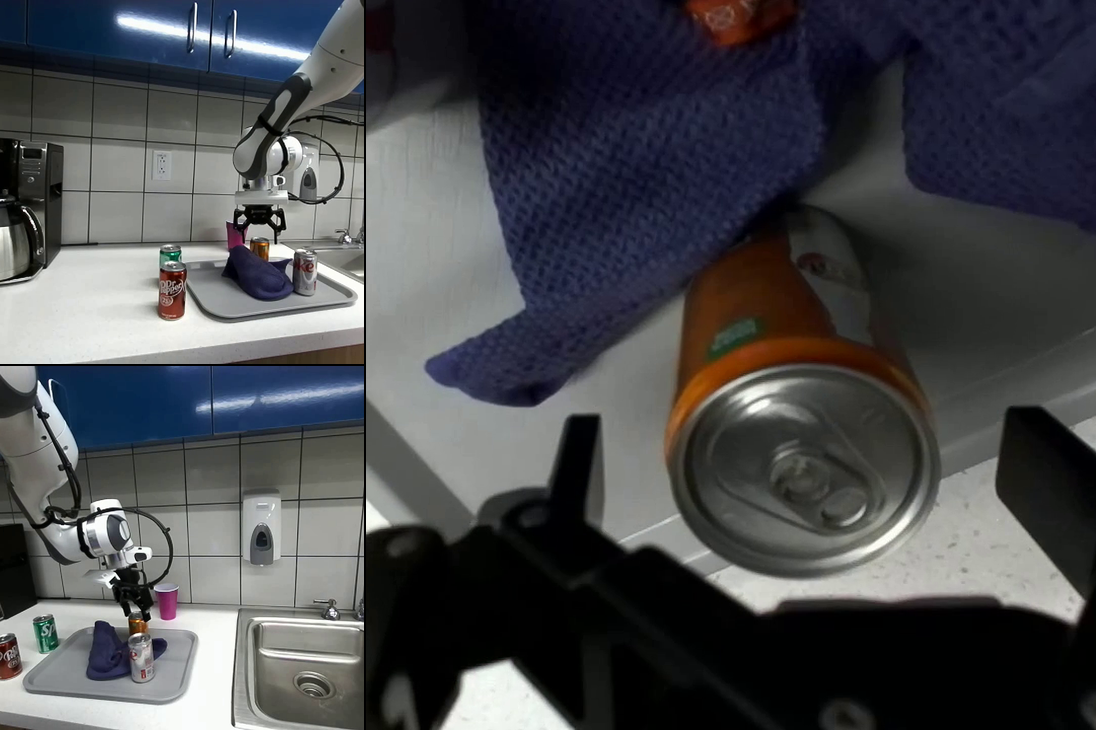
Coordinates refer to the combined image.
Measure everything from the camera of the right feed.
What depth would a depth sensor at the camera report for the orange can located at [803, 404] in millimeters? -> Looking through the camera, the orange can located at [803, 404] is about 145 mm away.
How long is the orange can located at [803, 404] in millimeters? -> The maximum extent of the orange can located at [803, 404] is roughly 82 mm.
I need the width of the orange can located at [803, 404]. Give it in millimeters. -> The span of the orange can located at [803, 404] from edge to edge is 52 mm.
